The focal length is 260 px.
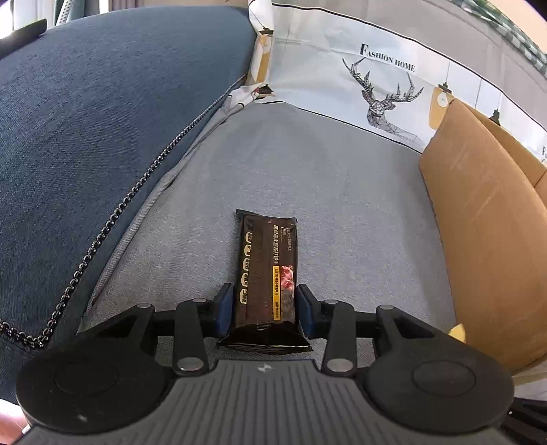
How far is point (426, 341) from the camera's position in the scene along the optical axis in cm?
6.4

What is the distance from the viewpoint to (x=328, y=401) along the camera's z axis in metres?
0.048

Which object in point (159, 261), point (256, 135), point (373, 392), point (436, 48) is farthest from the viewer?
point (436, 48)

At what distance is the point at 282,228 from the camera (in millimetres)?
199

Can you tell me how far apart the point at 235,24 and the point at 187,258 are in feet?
1.205

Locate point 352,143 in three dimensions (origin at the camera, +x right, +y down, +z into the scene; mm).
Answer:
(129, -127, 352)

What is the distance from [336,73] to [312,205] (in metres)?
0.366

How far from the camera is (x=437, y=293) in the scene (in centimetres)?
19.7

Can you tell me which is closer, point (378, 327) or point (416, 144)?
point (378, 327)

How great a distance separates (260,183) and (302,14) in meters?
0.433

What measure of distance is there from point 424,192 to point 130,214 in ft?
1.166

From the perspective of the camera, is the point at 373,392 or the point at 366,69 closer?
the point at 373,392

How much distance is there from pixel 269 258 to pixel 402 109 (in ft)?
1.593

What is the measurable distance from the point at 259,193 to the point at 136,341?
202 mm

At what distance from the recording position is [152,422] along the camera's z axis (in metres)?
0.039

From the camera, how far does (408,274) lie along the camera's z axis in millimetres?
210

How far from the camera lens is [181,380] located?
5.4cm

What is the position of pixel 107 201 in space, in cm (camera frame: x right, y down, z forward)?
(-11.1, -1.9, 15.4)

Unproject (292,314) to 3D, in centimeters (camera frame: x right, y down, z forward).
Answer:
(1.5, 4.9, 14.0)

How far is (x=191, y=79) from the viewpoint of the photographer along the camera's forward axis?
22.3cm

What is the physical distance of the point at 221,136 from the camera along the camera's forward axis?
0.314 meters

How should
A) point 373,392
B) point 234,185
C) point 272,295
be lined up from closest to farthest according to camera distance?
point 373,392 < point 272,295 < point 234,185

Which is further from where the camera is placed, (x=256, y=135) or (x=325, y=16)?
(x=325, y=16)
